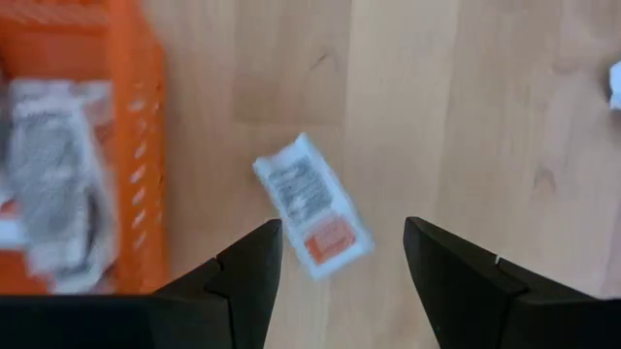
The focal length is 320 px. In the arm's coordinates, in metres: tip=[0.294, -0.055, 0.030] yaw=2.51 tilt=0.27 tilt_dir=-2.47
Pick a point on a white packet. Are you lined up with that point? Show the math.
White packet: at (312, 206)
Spot straight below the gripper: (330, 211)
Error right in the picture ≈ -0.008 m
Error up in the picture ≈ 0.002 m
Picture right, in the arm's axes = (cos(yaw), sin(yaw)) = (cos(2.51), sin(2.51)) = (-0.807, 0.590)
Picture up, in the arm's axes = (-sin(yaw), cos(yaw)) = (-0.590, -0.807)
Move = error right × picture right + error up × picture up = -0.008 × (-0.807, 0.590) + 0.002 × (-0.590, -0.807) = (0.005, -0.006) m
Target = tip + move = (0.294, -0.055) + (0.005, -0.006) = (0.299, -0.061) m
Distance to move = √(0.005² + (-0.006)²) = 0.008 m
Lined up (within 0.02 m)? 0.008 < 0.02, so yes
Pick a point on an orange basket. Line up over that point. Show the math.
Orange basket: at (131, 116)
Spot straight below the gripper: (330, 211)
Error right in the picture ≈ -0.060 m
Error up in the picture ≈ 0.037 m
Picture right, in the arm's axes = (cos(yaw), sin(yaw)) = (cos(2.51), sin(2.51)) = (-0.807, 0.590)
Picture up, in the arm's axes = (-sin(yaw), cos(yaw)) = (-0.590, -0.807)
Move = error right × picture right + error up × picture up = -0.060 × (-0.807, 0.590) + 0.037 × (-0.590, -0.807) = (0.027, -0.065) m
Target = tip + move = (0.294, -0.055) + (0.027, -0.065) = (0.321, -0.120) m
Distance to move = √(0.027² + (-0.065)²) = 0.070 m
Lined up before the move (within 0.02 m)? 0.070 ≥ 0.02, so no
